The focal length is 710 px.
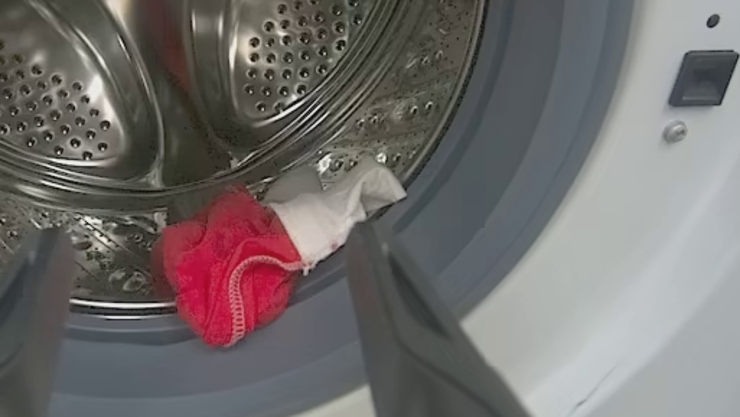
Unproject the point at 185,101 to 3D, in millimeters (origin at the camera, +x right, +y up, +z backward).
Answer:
(-161, 94, -604)

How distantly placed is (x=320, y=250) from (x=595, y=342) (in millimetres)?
131

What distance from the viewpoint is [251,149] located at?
644 millimetres

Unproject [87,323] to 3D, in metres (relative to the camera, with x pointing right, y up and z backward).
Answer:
(-0.143, -0.061, -0.340)

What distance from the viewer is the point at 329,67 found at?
2.077 feet

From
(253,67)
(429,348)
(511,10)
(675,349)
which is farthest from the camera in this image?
(253,67)

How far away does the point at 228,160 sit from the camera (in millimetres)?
642

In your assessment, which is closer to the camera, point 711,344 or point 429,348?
point 429,348

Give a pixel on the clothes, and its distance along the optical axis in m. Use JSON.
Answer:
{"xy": [243, 270], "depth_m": 0.344}

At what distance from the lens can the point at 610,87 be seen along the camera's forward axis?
0.28 meters

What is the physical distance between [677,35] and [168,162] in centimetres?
45.6

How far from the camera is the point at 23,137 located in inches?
22.89

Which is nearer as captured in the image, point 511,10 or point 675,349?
point 511,10

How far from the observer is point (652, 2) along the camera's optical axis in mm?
272

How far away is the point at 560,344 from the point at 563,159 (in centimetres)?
10.2

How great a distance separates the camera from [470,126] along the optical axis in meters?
0.32

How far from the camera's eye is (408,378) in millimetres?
81

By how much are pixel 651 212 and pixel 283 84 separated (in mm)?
373
